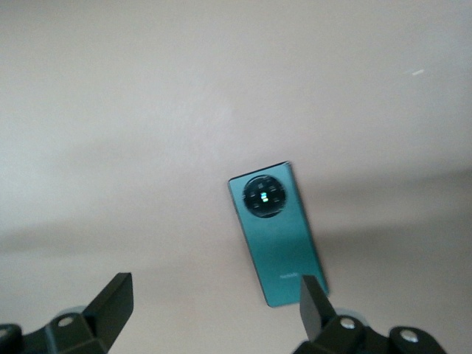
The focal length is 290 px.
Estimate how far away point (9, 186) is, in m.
0.381
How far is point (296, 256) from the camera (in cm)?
31.4
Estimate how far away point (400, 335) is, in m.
0.097
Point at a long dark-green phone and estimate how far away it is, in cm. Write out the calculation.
Pixel: (266, 195)
Edges: (248, 245), (309, 226)
Size in pixels = sqrt((309 - 248)**2 + (245 - 226)**2) = 64 px
Physical size ~ 7.1 cm
Depth = focal length * physical size / size in pixels = 290 * 7.1 / 64 = 32.2 cm
